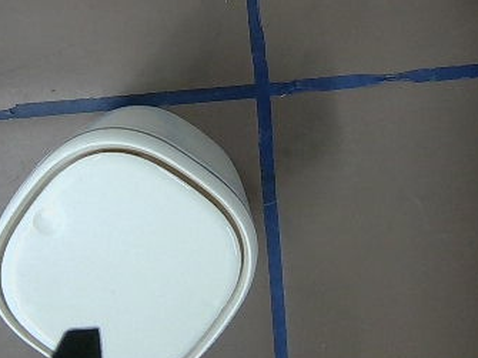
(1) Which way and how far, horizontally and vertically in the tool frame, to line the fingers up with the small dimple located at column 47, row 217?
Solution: left: 11.6 cm and down: 2.1 cm
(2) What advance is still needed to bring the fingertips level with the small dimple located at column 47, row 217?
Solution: 17.7 cm
